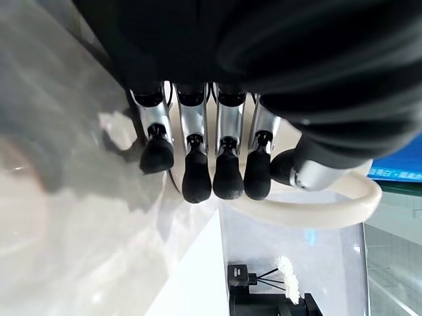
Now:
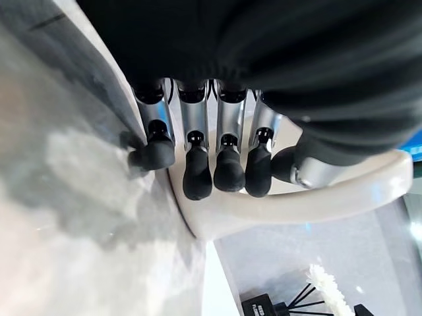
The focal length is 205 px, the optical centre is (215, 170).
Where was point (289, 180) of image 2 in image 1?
on the gripper
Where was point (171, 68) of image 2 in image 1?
on the gripper
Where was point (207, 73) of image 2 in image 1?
on the gripper
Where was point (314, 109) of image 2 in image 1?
on the gripper
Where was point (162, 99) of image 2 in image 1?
on the gripper
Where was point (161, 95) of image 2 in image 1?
on the gripper
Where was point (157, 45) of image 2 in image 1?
on the gripper
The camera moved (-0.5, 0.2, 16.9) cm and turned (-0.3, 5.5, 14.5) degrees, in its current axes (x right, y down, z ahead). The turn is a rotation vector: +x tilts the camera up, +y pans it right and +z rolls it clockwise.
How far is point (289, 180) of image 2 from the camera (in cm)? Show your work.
Match in image 1: it moves with the camera, so can't triangulate
Estimated depth: about 11.3 cm
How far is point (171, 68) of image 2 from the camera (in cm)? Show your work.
Match in image 1: it moves with the camera, so can't triangulate
Estimated depth: about 7.8 cm
